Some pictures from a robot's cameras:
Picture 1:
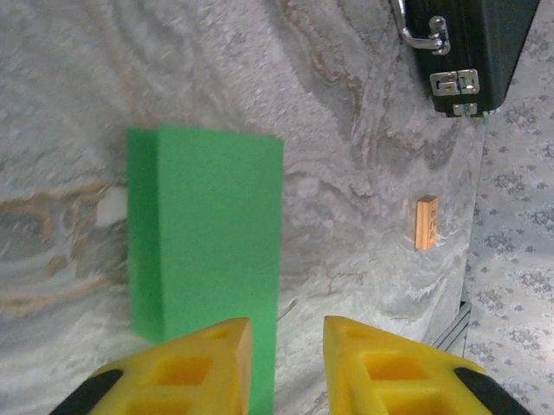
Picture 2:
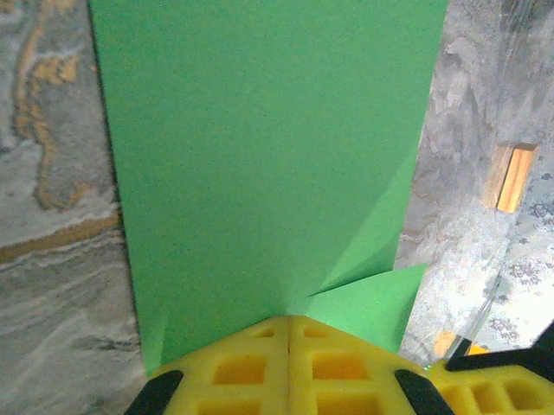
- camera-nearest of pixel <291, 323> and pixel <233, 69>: pixel <233, 69>
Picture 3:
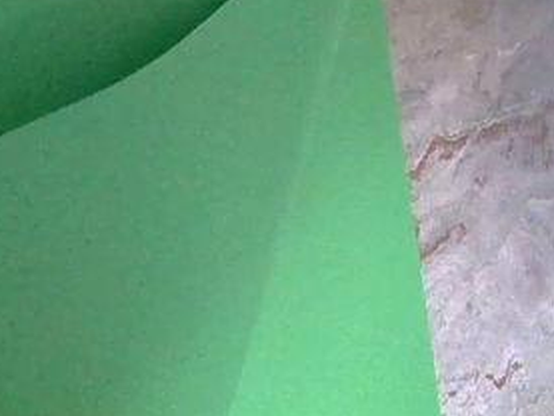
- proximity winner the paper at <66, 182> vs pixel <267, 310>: the paper at <66, 182>
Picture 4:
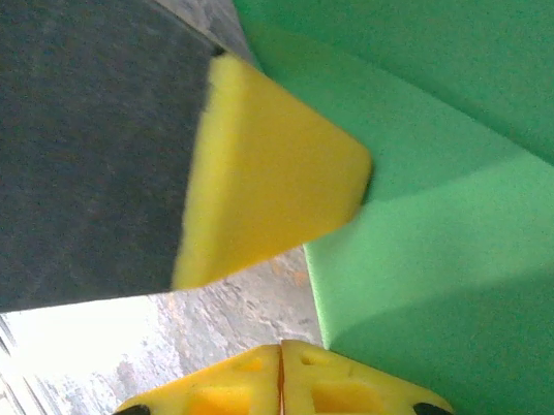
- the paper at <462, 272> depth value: 76 mm
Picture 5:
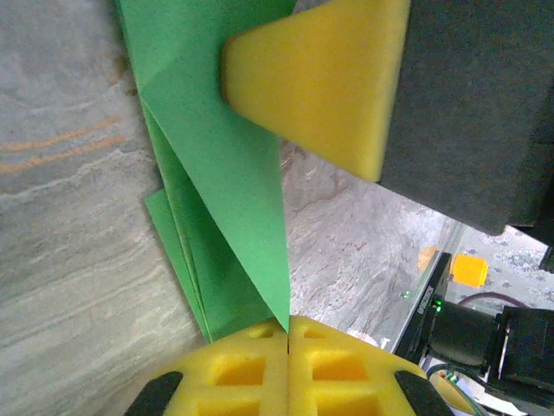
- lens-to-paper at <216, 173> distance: 81 mm
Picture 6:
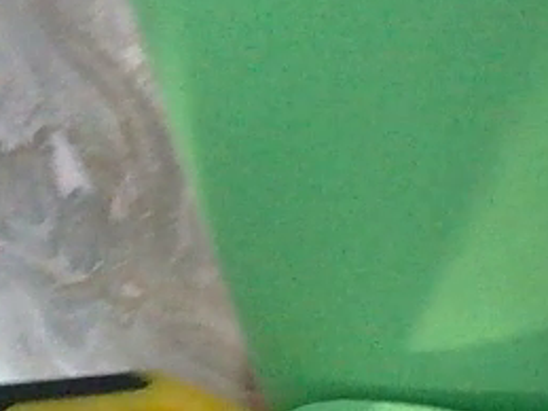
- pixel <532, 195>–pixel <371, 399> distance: 57 mm
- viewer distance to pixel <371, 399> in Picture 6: 143 mm
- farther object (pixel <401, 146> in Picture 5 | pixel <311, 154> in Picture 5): pixel <311, 154> in Picture 5
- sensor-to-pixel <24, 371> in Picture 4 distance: 248 mm
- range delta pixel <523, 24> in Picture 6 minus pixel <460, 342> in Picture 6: -26 mm
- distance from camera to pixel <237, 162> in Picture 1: 184 mm
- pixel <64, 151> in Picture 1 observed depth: 134 mm
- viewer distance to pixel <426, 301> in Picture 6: 123 mm
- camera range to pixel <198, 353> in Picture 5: 71 mm
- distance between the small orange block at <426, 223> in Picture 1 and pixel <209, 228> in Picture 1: 302 mm
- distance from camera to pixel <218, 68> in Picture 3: 89 mm
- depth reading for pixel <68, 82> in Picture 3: 76 mm
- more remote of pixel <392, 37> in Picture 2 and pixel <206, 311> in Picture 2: pixel <392, 37> in Picture 2
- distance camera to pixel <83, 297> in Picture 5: 63 mm
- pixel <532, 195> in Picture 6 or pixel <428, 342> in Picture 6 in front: pixel <532, 195> in Picture 6
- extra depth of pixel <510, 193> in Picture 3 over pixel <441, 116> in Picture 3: 25 mm
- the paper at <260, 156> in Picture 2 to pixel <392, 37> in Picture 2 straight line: 56 mm
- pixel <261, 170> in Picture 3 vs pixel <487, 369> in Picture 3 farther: pixel <487, 369> in Picture 3
